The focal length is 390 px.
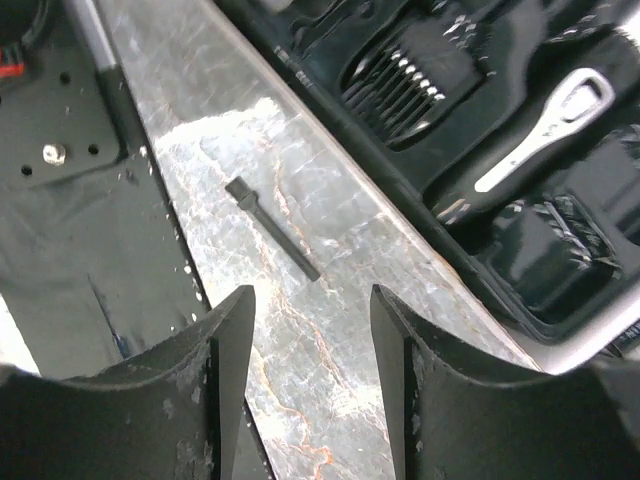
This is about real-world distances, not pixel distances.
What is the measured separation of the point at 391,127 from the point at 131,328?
199mm

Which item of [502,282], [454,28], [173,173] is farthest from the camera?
[173,173]

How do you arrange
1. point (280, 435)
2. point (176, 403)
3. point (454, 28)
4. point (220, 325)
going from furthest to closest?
1. point (280, 435)
2. point (454, 28)
3. point (220, 325)
4. point (176, 403)

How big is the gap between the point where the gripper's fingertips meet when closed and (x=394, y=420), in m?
0.06

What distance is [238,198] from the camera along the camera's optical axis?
0.783 feet

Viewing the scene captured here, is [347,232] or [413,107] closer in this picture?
[413,107]

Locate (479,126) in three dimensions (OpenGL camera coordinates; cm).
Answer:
(7.8, 5.6, -18.9)

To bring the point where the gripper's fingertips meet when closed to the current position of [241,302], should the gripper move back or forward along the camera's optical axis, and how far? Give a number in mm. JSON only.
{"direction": "back", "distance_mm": 24}

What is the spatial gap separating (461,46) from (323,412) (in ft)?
0.77

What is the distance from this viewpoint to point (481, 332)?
26.3 centimetres

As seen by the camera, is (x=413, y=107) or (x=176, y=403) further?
(x=413, y=107)

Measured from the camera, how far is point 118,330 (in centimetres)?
24.7

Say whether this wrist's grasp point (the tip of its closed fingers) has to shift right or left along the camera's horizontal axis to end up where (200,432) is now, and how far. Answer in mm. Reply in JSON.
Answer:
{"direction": "left", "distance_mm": 22}

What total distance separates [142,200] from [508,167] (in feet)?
0.68

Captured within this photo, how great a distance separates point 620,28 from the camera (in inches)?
7.32

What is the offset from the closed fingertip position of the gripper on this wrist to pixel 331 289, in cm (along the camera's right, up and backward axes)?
(1.0, -1.0, -10.4)

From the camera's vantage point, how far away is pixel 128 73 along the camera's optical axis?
8.85 inches

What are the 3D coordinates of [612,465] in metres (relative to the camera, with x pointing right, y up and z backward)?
(0.026, -0.020, -0.034)

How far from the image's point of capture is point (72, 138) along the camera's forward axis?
22.1 cm

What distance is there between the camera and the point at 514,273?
0.709 feet

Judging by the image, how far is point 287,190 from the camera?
240 mm

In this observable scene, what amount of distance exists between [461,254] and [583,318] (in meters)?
0.08

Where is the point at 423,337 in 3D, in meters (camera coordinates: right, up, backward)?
(0.025, -0.023, -0.094)

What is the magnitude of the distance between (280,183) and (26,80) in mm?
151

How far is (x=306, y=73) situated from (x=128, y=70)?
0.12 metres

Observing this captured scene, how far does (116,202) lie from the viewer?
23.5 cm
